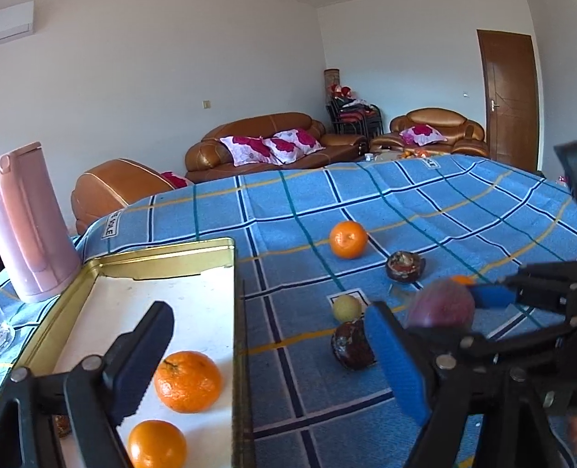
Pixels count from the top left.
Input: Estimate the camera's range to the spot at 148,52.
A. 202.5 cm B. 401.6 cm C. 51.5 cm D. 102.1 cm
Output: A. 202.5 cm
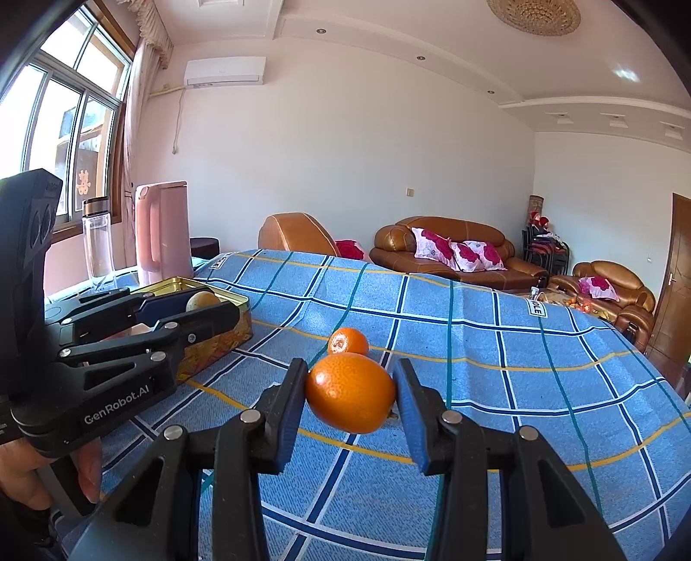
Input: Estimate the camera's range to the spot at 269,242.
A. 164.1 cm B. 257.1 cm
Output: A. 164.1 cm
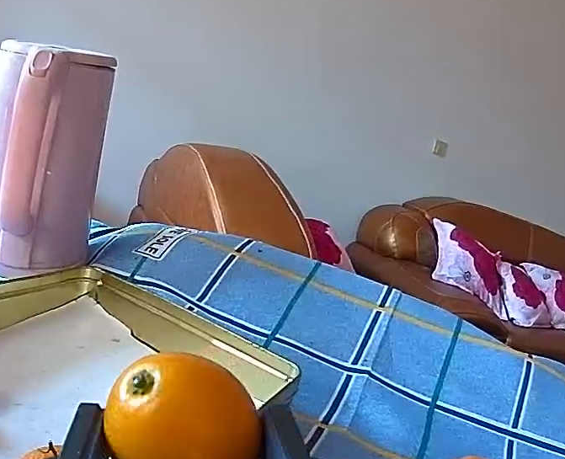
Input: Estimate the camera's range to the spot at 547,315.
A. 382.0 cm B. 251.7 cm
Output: B. 251.7 cm
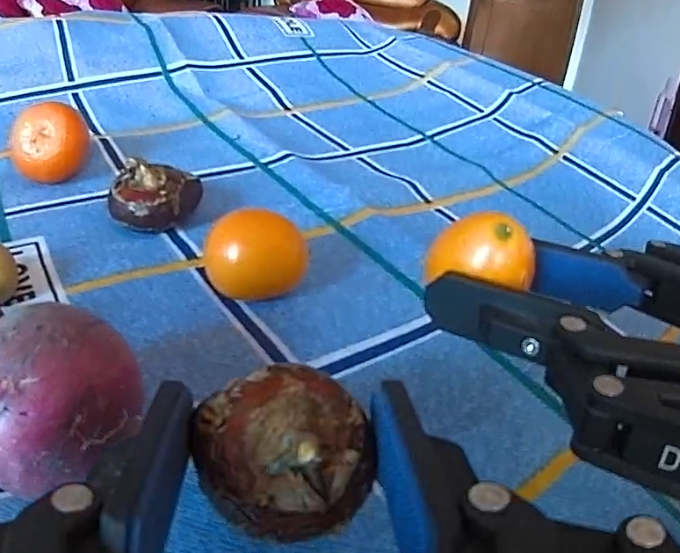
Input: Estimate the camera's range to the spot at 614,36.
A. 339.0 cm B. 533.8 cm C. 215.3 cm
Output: A. 339.0 cm
